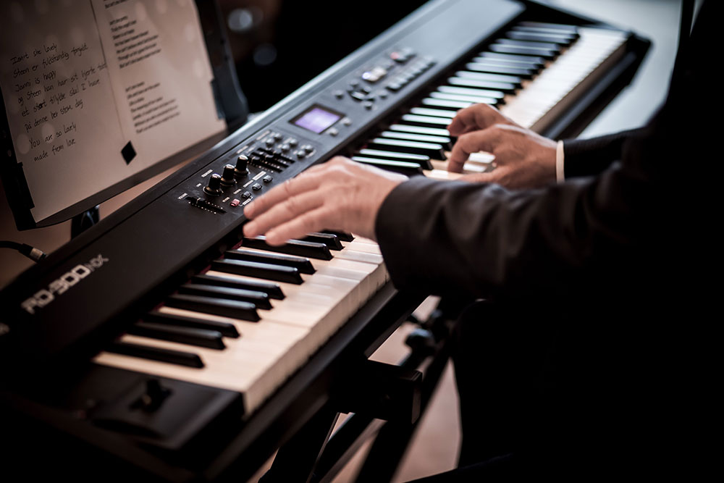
Okay, how far behind the black piano key @ x=179, y=334 does the spot at pixel x=107, y=111 sit?
(A) 23 centimeters (B) 15 centimeters (C) 10 centimeters
(A) 23 centimeters
How far from the spot at pixel x=107, y=111 is the black piano key @ x=179, y=334?
(A) 19 centimeters (B) 66 centimeters (C) 121 centimeters (D) 36 centimeters
(D) 36 centimeters
distance from the spot at pixel x=307, y=259 to the spot at pixel x=72, y=84?
(A) 146 centimeters (B) 71 centimeters (C) 34 centimeters
(C) 34 centimeters
If I'm looking through this camera, how far away is the spot at pixel x=307, y=259?
(A) 221 centimeters (B) 53 centimeters (C) 108 centimeters (D) 451 centimeters
(C) 108 centimeters
The spot at pixel x=72, y=84 closer than 260 centimeters to the lens?
(A) Yes (B) No
(A) Yes
Depth estimate for the spot at pixel x=55, y=126, please.
(A) 114 centimeters (B) 76 centimeters
(A) 114 centimeters
